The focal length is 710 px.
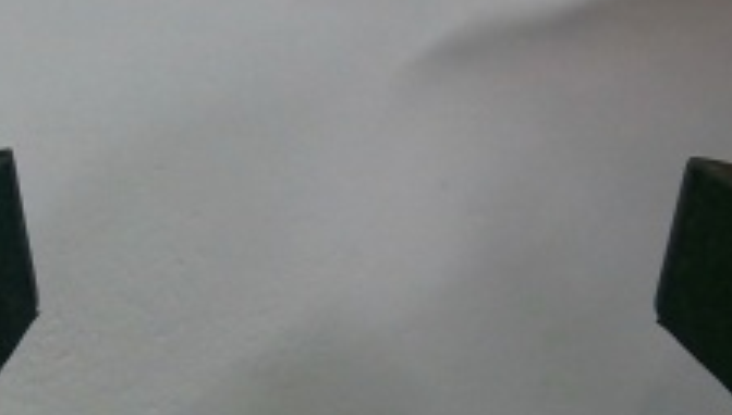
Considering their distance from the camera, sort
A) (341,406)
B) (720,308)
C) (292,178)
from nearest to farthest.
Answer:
(720,308) < (341,406) < (292,178)

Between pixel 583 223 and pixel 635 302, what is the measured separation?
2.0 centimetres

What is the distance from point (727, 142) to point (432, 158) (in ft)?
0.220

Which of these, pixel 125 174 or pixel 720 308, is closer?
pixel 720 308

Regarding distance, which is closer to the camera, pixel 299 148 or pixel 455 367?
pixel 455 367

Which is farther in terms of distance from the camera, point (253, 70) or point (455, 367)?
point (253, 70)

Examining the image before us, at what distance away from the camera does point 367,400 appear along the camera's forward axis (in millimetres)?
141

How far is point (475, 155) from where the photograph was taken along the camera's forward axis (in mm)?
169

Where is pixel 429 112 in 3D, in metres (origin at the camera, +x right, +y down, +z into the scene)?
(0.015, -0.023, 0.175)

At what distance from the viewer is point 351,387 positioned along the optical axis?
0.142 meters

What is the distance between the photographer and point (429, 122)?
173 millimetres

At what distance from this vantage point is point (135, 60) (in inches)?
7.22

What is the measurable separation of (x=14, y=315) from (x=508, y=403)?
0.304ft

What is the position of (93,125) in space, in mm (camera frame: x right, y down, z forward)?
(-69, -21, 173)

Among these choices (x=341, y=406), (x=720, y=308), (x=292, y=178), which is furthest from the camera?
(x=292, y=178)

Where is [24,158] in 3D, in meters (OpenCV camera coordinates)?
(-0.085, -0.012, 0.169)

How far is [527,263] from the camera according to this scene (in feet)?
0.510

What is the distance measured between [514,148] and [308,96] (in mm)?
51

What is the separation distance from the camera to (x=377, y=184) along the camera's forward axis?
165 millimetres

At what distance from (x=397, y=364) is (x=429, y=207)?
0.037 metres

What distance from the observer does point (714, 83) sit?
0.587 feet

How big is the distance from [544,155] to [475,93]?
0.91 inches

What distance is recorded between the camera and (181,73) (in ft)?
0.594
